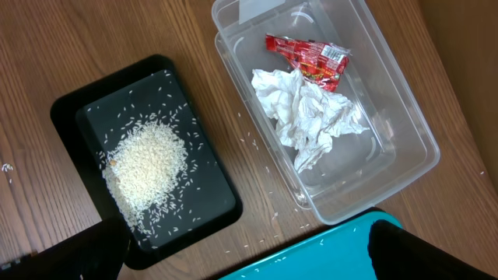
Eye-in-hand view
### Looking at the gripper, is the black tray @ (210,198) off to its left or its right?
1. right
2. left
2

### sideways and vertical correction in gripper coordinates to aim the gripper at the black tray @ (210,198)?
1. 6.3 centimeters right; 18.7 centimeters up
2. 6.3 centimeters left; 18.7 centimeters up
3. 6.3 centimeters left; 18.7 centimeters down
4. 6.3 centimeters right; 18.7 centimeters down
3

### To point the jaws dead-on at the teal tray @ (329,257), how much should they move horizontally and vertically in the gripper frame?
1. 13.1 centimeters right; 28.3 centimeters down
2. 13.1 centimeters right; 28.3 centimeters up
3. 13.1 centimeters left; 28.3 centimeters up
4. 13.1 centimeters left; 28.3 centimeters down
1

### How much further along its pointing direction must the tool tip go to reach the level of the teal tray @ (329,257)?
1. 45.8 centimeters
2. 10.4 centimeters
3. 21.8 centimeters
3

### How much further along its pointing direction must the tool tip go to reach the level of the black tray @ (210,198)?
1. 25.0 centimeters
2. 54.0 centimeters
1

